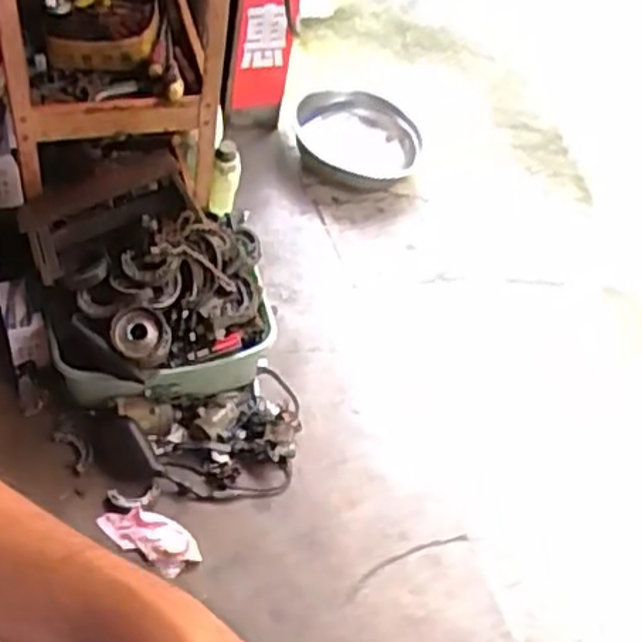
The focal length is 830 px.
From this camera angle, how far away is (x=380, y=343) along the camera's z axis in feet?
6.83

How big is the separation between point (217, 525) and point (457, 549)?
48.8 centimetres

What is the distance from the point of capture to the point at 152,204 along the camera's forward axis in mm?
1698

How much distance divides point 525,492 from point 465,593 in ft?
1.42

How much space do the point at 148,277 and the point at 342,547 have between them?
0.63 metres

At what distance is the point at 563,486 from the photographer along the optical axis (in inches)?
79.01

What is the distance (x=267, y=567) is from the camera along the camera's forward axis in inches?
60.18

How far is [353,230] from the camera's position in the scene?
2183 millimetres

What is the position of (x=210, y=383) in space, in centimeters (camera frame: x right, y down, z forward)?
(-22.7, 12.9, 167.7)

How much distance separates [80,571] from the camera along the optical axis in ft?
1.09

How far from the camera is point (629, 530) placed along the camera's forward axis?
6.391 feet

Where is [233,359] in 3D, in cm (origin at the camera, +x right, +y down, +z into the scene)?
(-17.7, 8.0, 165.0)

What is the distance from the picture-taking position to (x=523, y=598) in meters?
1.69

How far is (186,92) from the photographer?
1.60m

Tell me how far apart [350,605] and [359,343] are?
71.8 cm

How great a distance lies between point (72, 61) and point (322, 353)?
0.77 metres

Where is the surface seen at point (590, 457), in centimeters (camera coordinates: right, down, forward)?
(63.8, 34.1, 208.1)
